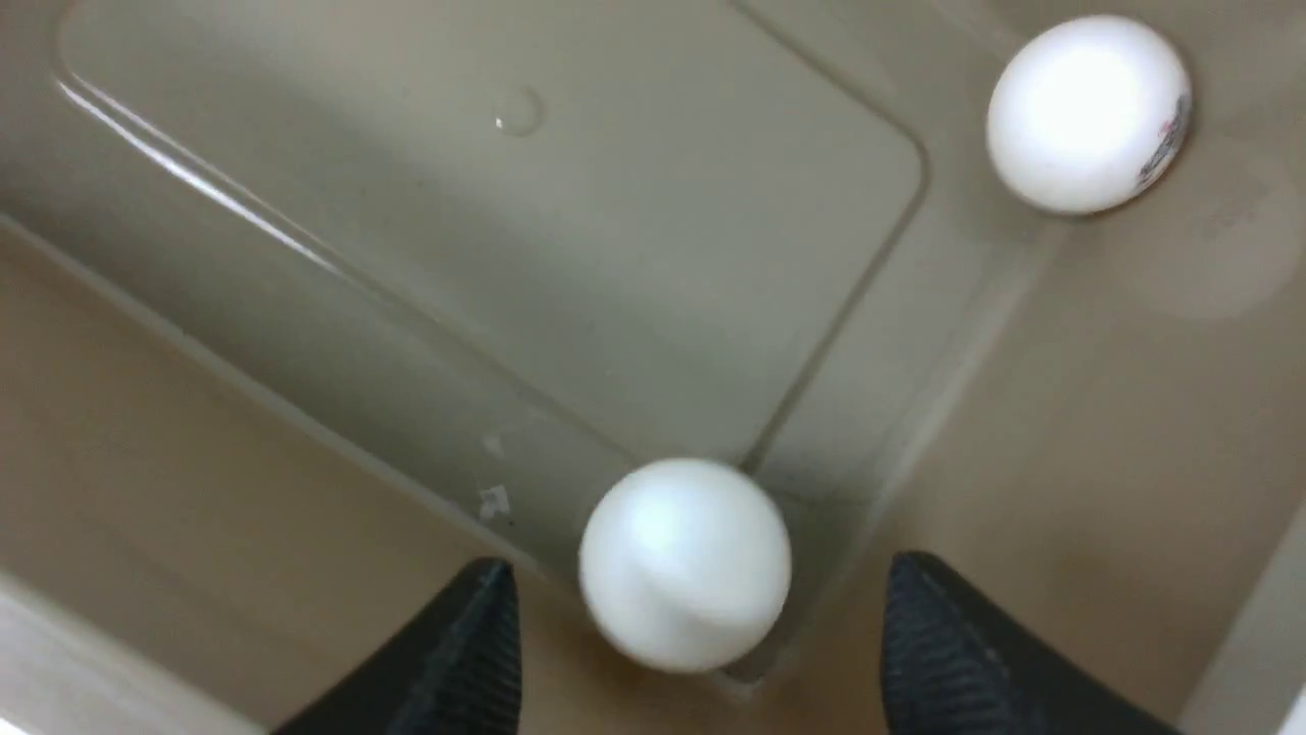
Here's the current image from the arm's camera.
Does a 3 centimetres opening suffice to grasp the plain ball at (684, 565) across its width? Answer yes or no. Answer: no
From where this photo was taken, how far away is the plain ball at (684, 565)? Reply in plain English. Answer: Along the camera's viewing axis, the plain ball at (684, 565) is 17.0 centimetres out.
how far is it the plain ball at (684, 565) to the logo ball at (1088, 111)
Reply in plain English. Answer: The straight-line distance between the plain ball at (684, 565) and the logo ball at (1088, 111) is 11.9 centimetres.
